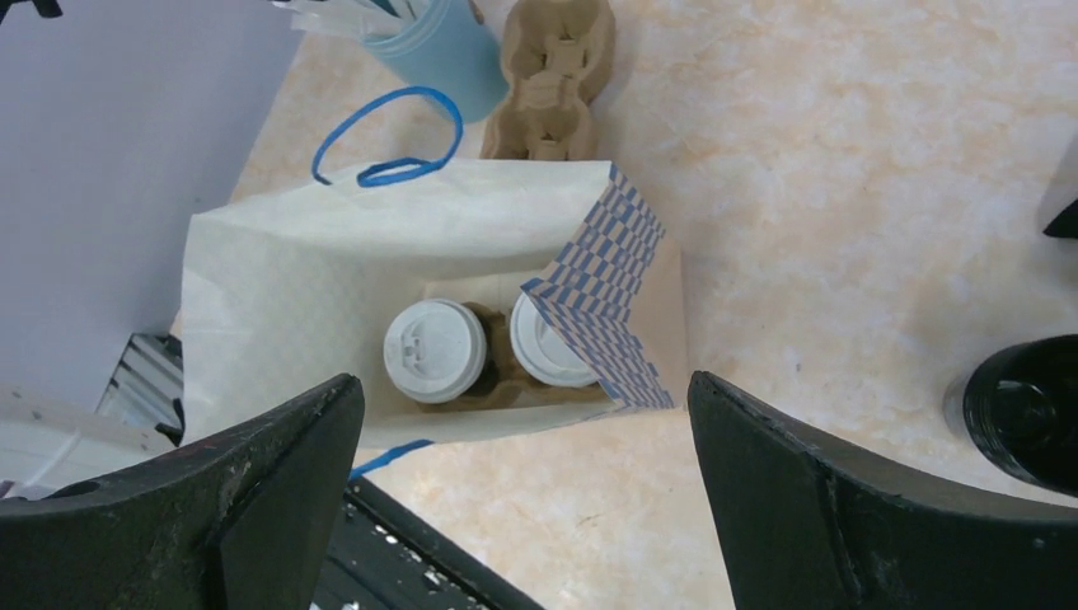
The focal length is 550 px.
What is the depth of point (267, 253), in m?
0.403
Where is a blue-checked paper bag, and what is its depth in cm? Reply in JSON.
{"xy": [604, 292], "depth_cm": 35.9}
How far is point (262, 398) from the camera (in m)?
0.385
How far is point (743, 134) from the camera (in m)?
0.513
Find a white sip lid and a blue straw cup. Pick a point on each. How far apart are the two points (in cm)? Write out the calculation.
White sip lid: pixel (436, 342), depth: about 46.6 cm
Blue straw cup: pixel (439, 54), depth: about 51.2 cm
Difference in the image plane: about 26.7 cm
Depth difference = 51.2 - 46.6 = 4.6 cm
Distance = sqrt(difference in the image plane^2 + depth difference^2) = sqrt(26.7^2 + 4.6^2) = 27.1 cm
